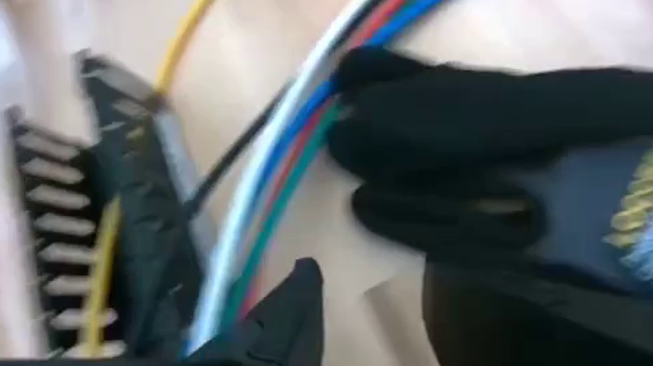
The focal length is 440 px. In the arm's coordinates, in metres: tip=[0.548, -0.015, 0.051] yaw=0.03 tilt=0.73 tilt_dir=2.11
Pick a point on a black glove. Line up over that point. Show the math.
Black glove: pixel (572, 114)
Going straight down, the gripper lands at: (415, 282)
Offset right in the picture ≈ 0.052 m
Offset up in the picture ≈ 0.045 m
Picture right, in the arm's axes = (cos(yaw), sin(yaw)) = (cos(0.03), sin(0.03)) = (1.000, 0.030)
Picture up, in the arm's axes = (-sin(yaw), cos(yaw)) = (-0.030, 1.000)
Move = offset right * picture right + offset up * picture up = 0.052 * (1.000, 0.030) + 0.045 * (-0.030, 1.000) = (0.051, 0.047) m
Goal = tip + move = (0.548, -0.015) + (0.051, 0.047) = (0.599, 0.032) m
Distance to move = sqrt(0.051^2 + 0.047^2) = 0.069 m
Lined up before moving (within 0.02 m)? 0.069 >= 0.02, so no
